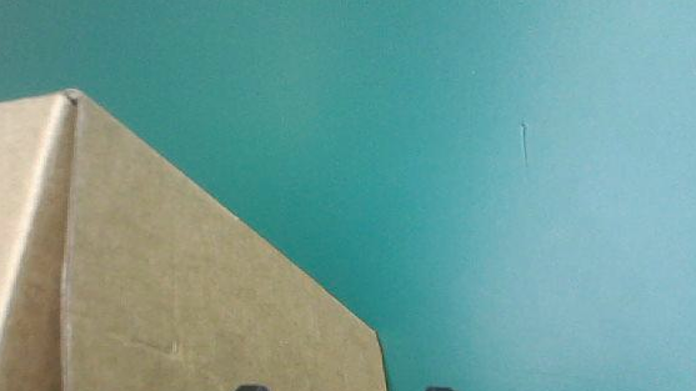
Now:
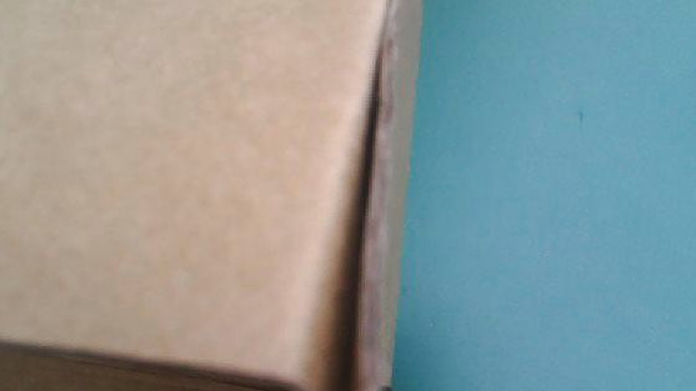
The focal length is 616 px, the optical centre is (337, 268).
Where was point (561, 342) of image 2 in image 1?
[501, 380]
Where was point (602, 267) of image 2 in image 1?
[543, 293]
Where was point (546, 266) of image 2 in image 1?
[483, 296]
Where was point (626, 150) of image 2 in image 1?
[567, 154]
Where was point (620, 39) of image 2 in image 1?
[558, 21]
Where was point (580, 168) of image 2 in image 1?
[516, 180]
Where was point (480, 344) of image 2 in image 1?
[418, 385]
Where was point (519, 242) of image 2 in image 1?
[454, 271]
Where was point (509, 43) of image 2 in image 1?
[437, 44]
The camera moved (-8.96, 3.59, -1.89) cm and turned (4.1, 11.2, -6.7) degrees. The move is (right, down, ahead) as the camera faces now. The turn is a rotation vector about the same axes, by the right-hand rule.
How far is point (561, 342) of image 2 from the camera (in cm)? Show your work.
Same point in image 1: (501, 380)
Lens distortion: small
Without the rotation = (501, 380) rotated by (-4.1, -11.2, 6.7) degrees = (362, 433)
Shift in x = 362 - 561 = -199 px
Pixels from centre = 362 - 337 = 25 px
Depth = (focal length * move right - pixels from centre * move ahead) / shift = (616 * (-8.96) - 25 * (-1.89)) / (-199) = (-5519.36 - (-47.25)) / (-199) = -5472.11 / (-199) = 27.5 cm
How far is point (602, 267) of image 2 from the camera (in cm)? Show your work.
Same point in image 1: (543, 293)
Lens distortion: small
Without the rotation = (543, 293) rotated by (-4.1, -11.2, 6.7) degrees = (410, 352)
Shift in x = 410 - 602 = -192 px
Pixels from centre = 410 - 337 = 73 px
Depth = (focal length * move right - pixels from centre * move ahead) / shift = (616 * (-8.96) - 73 * (-1.89)) / (-192) = (-5519.36 - (-137.97)) / (-192) = -5381.39 / (-192) = 28.0 cm
